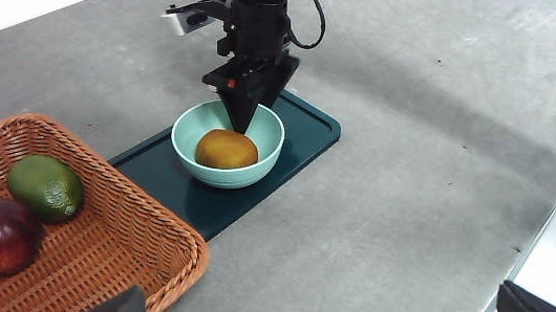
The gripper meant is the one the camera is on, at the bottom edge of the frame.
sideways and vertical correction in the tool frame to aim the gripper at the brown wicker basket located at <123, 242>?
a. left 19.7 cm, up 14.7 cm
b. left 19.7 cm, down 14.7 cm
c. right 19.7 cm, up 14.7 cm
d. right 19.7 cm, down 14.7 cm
b.
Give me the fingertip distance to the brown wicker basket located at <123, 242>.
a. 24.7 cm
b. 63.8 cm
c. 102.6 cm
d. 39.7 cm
d.
